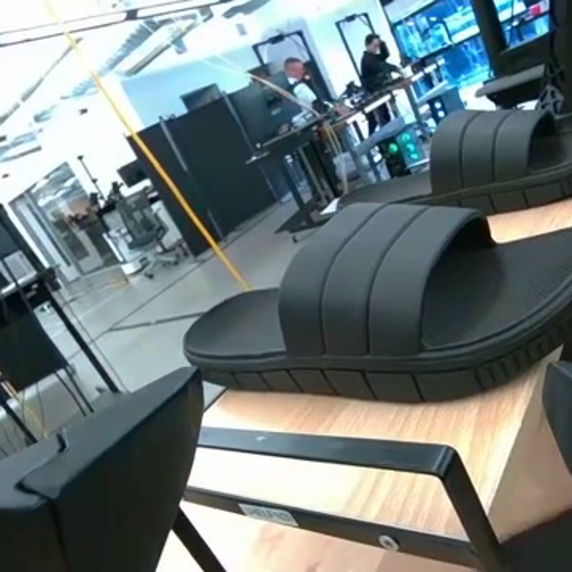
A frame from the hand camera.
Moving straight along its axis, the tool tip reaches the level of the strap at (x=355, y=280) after 13.0 cm.
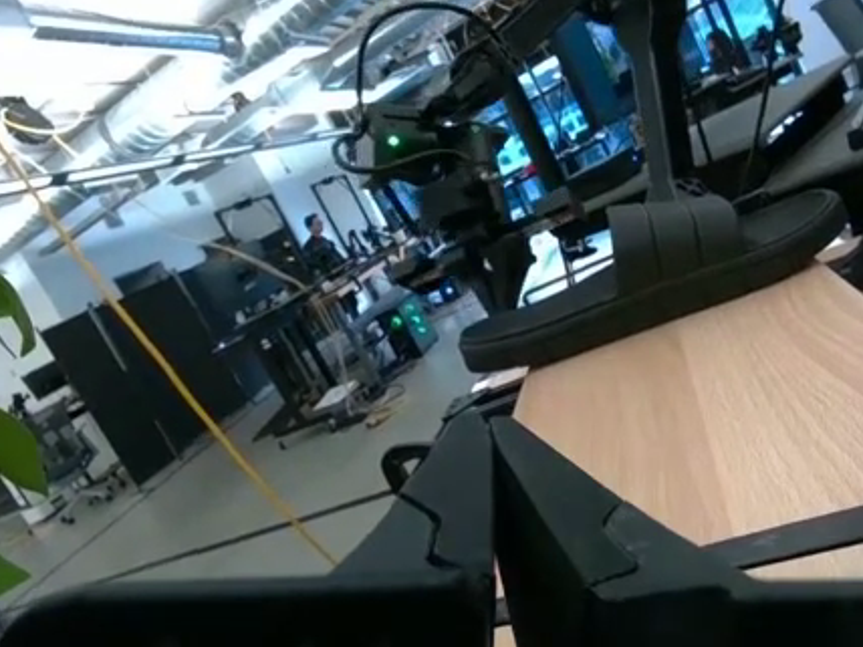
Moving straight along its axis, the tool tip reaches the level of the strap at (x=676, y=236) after 35.9 cm.
